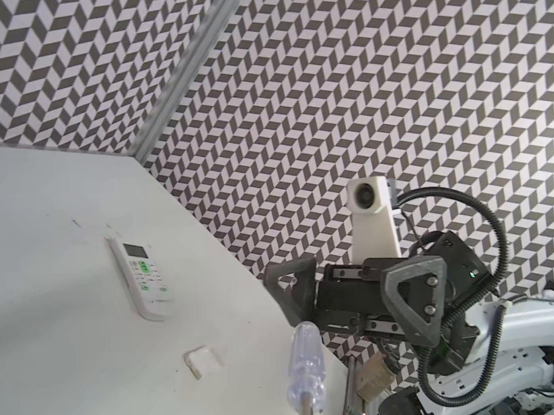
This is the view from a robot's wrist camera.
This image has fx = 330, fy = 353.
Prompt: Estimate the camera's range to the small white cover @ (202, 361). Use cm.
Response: 45.8

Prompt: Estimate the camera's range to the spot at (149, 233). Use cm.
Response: 63.4

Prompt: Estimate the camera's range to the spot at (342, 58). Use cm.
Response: 75.0

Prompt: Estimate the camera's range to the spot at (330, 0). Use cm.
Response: 74.5

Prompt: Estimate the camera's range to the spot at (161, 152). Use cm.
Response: 88.2

